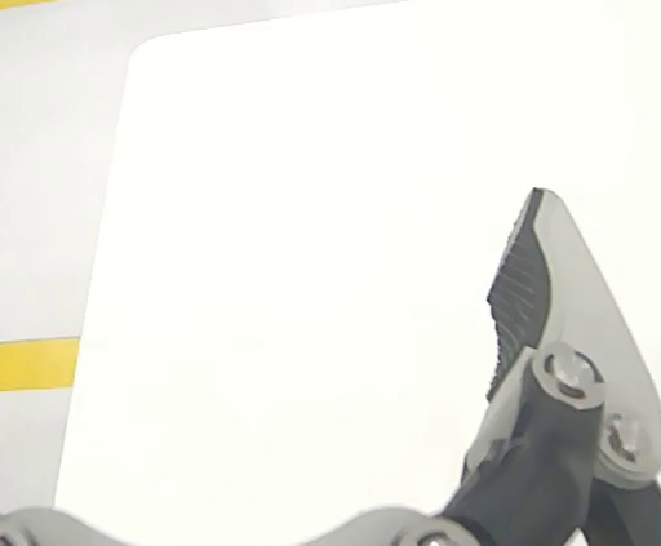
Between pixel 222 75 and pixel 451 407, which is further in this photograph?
pixel 222 75

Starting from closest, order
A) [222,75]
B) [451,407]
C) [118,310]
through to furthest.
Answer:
[451,407] < [118,310] < [222,75]

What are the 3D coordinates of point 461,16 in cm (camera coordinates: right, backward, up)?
(10.2, -46.8, 19.6)

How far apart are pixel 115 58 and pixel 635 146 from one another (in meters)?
1.592

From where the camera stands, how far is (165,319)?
0.335 m

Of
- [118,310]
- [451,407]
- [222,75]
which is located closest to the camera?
[451,407]

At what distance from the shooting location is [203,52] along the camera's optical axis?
1.521 ft

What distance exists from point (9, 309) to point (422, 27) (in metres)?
1.045

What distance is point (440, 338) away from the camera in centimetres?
32.5

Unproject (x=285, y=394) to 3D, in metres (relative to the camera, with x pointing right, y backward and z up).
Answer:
(-0.022, -0.311, -0.058)

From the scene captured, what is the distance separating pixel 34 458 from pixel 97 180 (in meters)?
0.638

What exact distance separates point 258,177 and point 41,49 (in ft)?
5.554

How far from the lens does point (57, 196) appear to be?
1.353 metres

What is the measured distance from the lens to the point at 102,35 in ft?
5.700

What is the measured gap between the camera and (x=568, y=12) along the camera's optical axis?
463mm

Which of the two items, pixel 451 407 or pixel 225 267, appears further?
pixel 225 267

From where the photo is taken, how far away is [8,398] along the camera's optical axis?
3.509 feet

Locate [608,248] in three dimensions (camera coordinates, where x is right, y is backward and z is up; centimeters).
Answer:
(14.4, -34.9, 1.4)

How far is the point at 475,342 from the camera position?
0.323 metres

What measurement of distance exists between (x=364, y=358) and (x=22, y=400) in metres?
0.950

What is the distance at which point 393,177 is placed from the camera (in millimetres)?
382

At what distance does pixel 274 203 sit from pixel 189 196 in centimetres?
5.5
